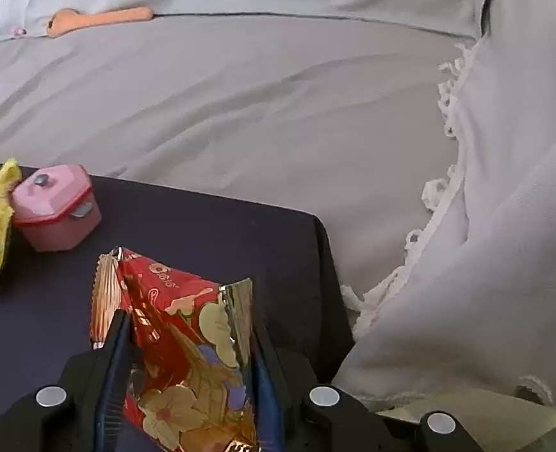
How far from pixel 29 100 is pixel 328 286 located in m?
0.566

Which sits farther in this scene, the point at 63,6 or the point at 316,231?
the point at 63,6

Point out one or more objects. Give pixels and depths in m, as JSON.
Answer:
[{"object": "grey covered sofa", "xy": [249, 81], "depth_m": 0.459}, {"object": "pink round case", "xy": [57, 203], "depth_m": 0.234}]

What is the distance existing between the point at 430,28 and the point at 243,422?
690mm

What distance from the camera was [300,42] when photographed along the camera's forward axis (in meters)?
0.542

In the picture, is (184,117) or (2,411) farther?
(184,117)

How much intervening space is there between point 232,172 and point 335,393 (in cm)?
29.1

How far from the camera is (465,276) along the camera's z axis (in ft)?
0.535

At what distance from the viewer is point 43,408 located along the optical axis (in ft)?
0.211

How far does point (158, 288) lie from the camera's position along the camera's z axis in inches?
4.43

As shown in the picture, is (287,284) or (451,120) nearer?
(287,284)

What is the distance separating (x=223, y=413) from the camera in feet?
0.335

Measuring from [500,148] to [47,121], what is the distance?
543 mm

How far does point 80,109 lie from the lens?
1.566ft

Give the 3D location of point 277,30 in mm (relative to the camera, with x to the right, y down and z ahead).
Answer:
(11, -315, 591)

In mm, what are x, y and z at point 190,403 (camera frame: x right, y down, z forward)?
(-23, 51, 103)

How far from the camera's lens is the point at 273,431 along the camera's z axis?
0.077 metres

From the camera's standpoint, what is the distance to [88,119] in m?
0.454
